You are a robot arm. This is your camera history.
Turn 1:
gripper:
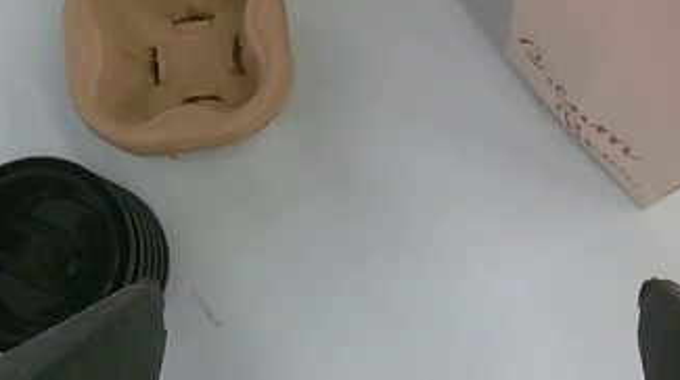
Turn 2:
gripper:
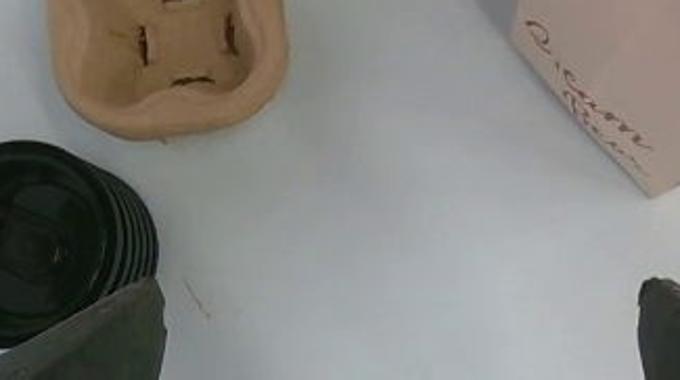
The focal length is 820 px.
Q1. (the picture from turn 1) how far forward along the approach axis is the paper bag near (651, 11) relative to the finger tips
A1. ~12.5 centimeters.

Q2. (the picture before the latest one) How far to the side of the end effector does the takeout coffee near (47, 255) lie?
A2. Left 16.6 centimeters.

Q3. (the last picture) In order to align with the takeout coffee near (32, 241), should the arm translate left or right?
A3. Left.

